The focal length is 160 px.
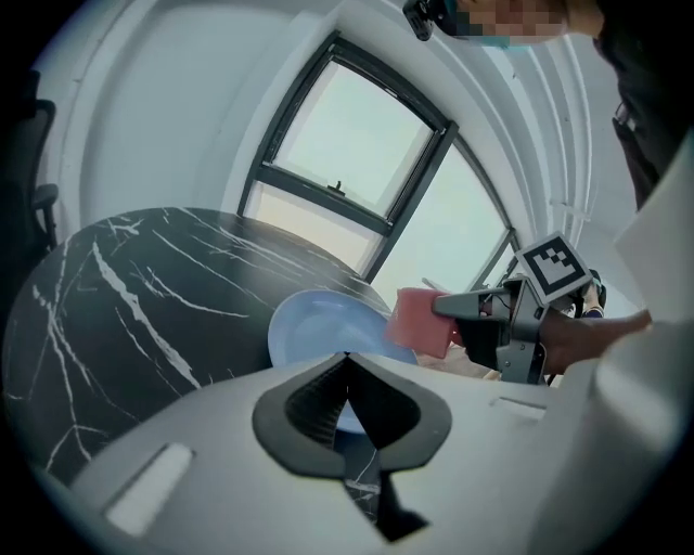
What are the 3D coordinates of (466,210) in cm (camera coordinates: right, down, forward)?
(109.2, -57.3, 122.0)

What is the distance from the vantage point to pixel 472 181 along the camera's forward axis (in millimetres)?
1077

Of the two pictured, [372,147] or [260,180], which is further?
[372,147]

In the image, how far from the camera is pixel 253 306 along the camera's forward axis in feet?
0.793

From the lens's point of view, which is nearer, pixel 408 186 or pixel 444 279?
pixel 408 186

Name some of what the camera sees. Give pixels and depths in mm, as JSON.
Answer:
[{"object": "plate", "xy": [320, 337], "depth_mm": 249}, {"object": "cloth", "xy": [422, 322], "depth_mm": 221}]

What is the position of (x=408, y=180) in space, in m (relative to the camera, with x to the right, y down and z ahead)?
(0.413, -0.617, 0.949)

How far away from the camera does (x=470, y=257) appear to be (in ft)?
5.119

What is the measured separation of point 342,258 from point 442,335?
38.71 inches

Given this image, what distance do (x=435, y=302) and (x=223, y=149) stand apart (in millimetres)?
722

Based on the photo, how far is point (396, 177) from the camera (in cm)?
95.3

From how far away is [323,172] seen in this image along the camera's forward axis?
842 millimetres

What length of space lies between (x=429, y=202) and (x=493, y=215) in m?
1.048

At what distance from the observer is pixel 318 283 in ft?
1.322

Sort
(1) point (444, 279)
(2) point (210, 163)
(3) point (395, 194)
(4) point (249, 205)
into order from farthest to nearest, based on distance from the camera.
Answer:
(1) point (444, 279)
(3) point (395, 194)
(4) point (249, 205)
(2) point (210, 163)

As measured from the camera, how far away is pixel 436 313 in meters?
0.206

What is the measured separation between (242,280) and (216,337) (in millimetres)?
134

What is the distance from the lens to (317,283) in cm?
40.1
